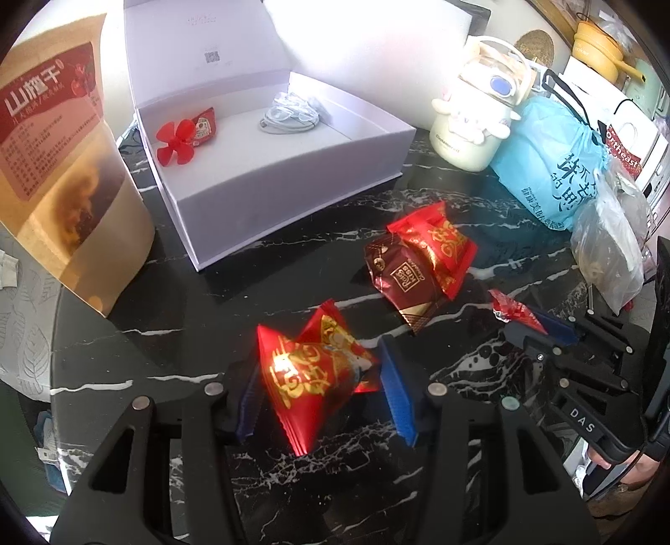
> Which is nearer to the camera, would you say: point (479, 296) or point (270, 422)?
Point (270, 422).
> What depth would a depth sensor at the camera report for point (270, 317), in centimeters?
15.0 cm.
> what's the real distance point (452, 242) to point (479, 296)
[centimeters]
5.6 cm.
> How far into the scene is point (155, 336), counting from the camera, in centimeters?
12.9 cm.
